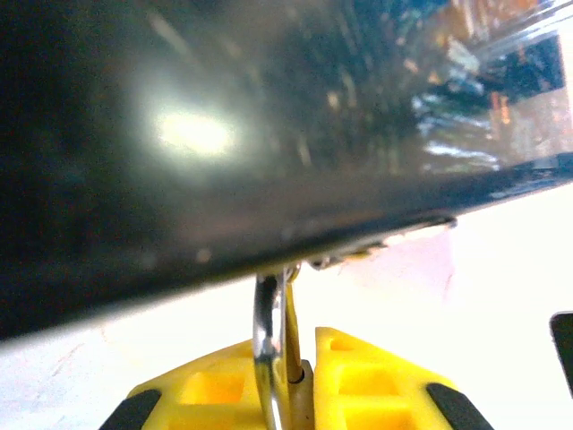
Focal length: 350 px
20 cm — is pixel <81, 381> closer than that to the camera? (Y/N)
Y

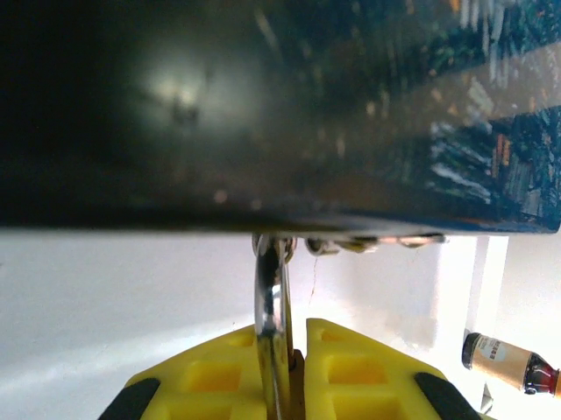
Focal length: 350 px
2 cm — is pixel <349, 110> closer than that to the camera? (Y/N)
N

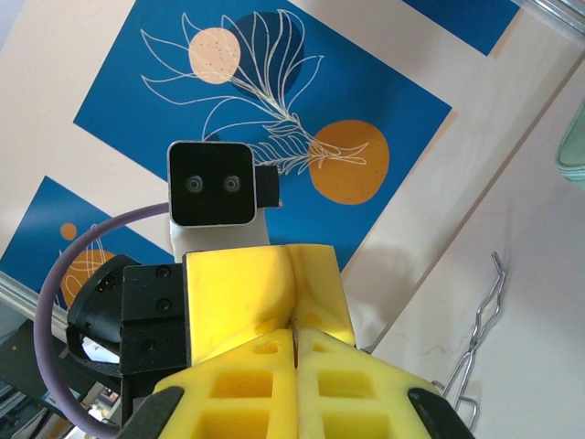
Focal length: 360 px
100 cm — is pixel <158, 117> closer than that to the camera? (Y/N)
Y

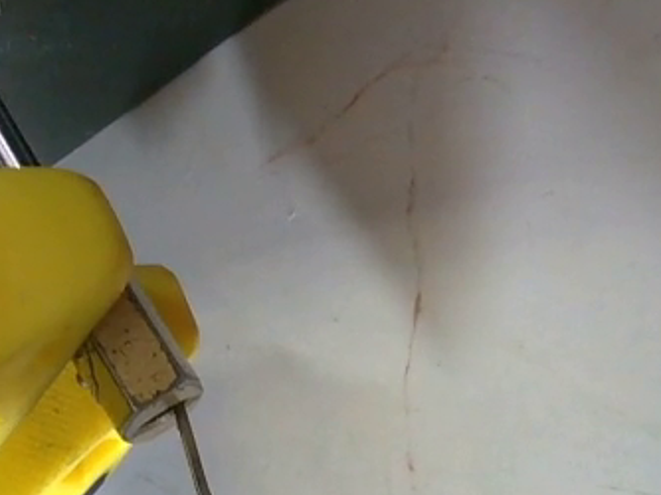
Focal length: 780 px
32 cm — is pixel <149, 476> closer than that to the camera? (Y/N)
Y

